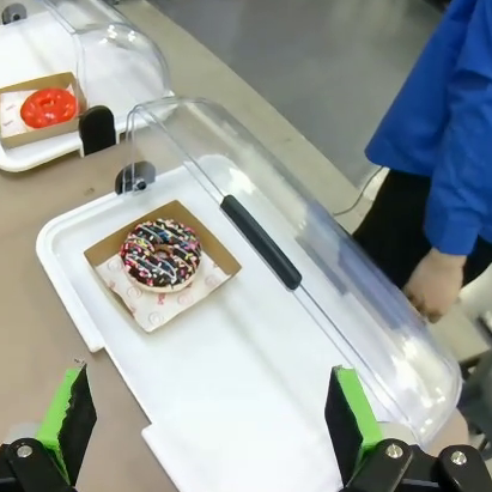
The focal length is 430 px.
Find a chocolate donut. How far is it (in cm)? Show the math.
Position in the image: (161, 251)
Edge pixels: (120, 255), (200, 255)
Size in the image = 200 - 120 = 80 px
Actual size ≈ 9.4 cm
Distance from the camera = focal length · actual size / size in the image = 430 · 9.4 / 80 = 50.5 cm
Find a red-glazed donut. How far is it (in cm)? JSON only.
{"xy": [52, 105], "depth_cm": 61.8}
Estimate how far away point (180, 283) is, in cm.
49.1
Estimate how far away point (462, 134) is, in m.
0.45
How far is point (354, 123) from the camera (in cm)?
220.1
